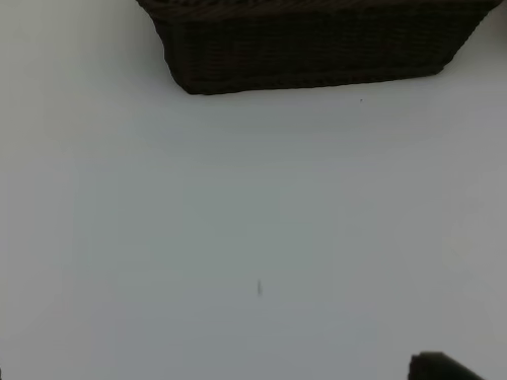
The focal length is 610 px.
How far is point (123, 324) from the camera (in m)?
0.406
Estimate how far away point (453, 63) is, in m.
0.550
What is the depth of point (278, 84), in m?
0.519
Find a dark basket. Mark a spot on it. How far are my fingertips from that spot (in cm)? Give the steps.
Where the fingertips would meet: at (204, 374), depth ≈ 12.4 cm
Dark basket: at (304, 50), depth ≈ 48.2 cm
Ahead = object depth − fingertip depth = 48.2 − 12.4 = 35.8 cm
Right of the fingertips ≈ 8.8 cm
Down from the fingertips ≈ -16.6 cm
Distance = √(ahead² + right² + down²) = √(35.8² + 8.8² + (-16.6)²) = 40.4 cm
